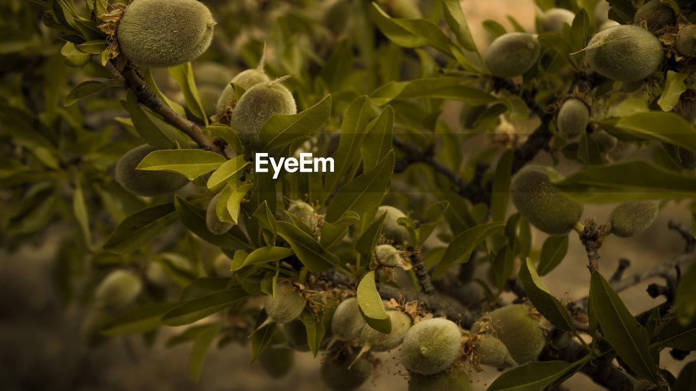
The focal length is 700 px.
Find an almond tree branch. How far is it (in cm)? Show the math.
Pixel: (159, 104)
Edges: (107, 61), (221, 152)
Size in pixels = √((221 − 107)² + (152 − 61)²) = 146 px
True size ≈ 5.3 cm
Distance from the camera = focal length × true size ÷ size in pixels = 700 × 5.3 ÷ 146 = 25.4 cm
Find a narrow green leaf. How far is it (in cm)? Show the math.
Pixel: (621, 328)
Edges: (593, 272), (653, 380)
Size in pixels = √((653 − 593)² + (380 − 272)²) = 124 px
True size ≈ 4.2 cm
Distance from the camera = focal length × true size ÷ size in pixels = 700 × 4.2 ÷ 124 = 23.7 cm
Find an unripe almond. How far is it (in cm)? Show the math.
Pixel: (164, 30)
Edges: (116, 35), (214, 24)
Size in pixels = √((214 − 116)² + (35 − 24)²) = 99 px
True size ≈ 3.3 cm
Distance from the camera = focal length × true size ÷ size in pixels = 700 × 3.3 ÷ 99 = 23.3 cm
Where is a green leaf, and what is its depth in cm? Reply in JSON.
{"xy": [633, 184], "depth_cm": 19.6}
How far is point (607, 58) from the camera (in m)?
0.237
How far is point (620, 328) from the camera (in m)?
0.238
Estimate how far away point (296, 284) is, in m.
0.259
